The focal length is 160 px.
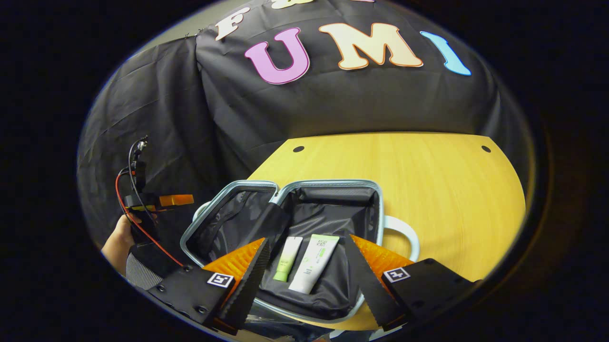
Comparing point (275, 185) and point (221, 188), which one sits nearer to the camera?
point (275, 185)

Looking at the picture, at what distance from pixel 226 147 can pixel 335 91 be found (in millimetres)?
728

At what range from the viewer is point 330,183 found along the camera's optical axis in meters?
0.363

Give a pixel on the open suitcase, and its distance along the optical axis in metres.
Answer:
(328, 202), 0.376 metres

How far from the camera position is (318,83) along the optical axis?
1.719 ft

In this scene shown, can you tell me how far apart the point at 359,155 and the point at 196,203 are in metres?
0.834

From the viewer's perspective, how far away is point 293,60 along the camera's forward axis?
0.461m

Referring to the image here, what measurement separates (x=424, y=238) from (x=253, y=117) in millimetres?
864

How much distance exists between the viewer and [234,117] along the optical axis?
719 mm

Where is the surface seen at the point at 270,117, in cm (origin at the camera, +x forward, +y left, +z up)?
(69.3, 17.7, 32.3)

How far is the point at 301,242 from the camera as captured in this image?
30.8 centimetres

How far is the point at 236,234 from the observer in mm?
335

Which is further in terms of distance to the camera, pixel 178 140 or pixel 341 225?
pixel 178 140

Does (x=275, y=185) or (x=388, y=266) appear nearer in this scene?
(x=388, y=266)

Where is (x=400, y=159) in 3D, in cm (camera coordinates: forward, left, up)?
(43.2, -31.4, 5.8)

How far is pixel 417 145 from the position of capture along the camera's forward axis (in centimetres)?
46.4

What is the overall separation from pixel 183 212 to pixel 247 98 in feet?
2.412

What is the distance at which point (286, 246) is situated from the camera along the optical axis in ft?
0.981
